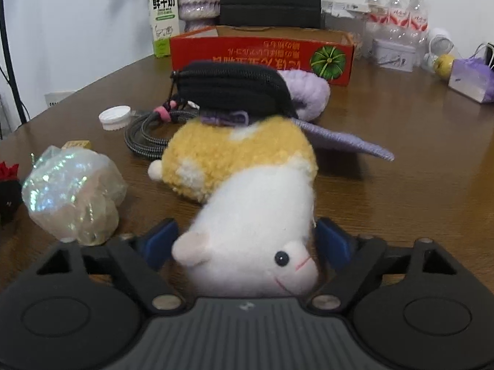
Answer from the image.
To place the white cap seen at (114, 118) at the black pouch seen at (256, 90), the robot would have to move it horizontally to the right in the image.
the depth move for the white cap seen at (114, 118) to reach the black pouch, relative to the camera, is closer
